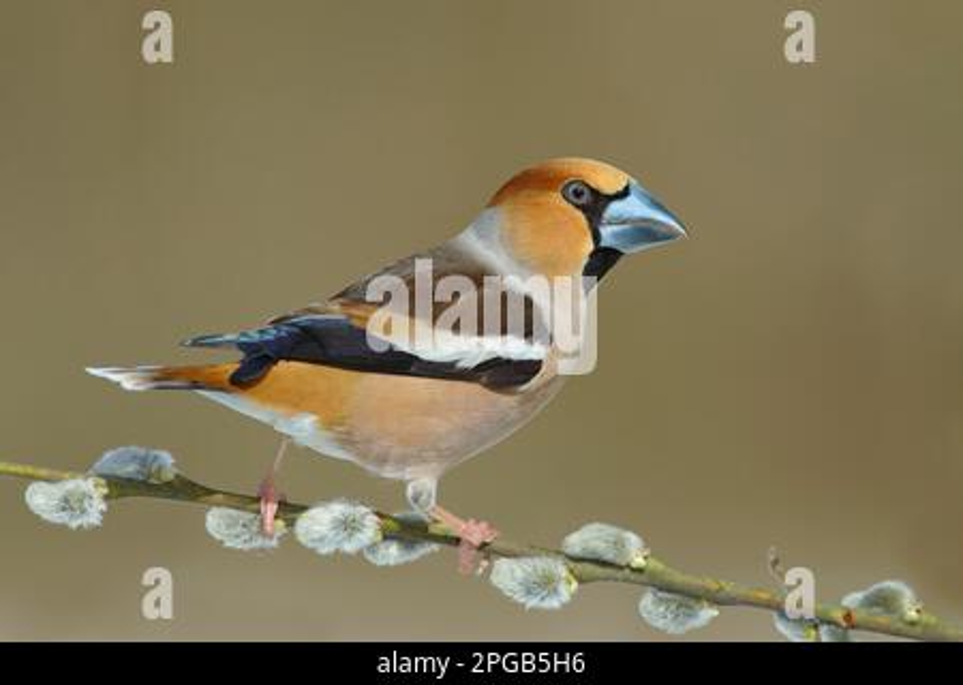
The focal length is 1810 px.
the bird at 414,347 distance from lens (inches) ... 19.3
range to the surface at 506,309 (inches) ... 20.0
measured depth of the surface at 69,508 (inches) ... 15.8
